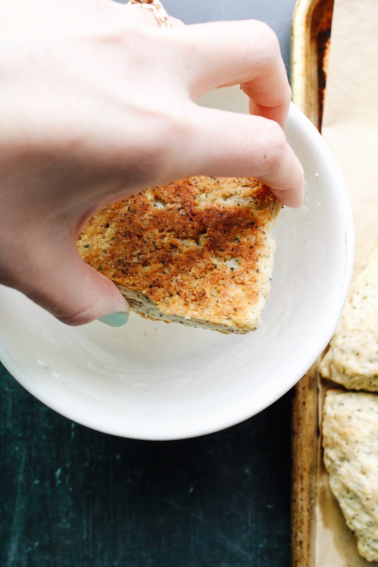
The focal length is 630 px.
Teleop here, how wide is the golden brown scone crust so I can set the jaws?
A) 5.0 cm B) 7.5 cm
B
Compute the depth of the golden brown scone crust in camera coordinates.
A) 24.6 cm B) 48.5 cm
A
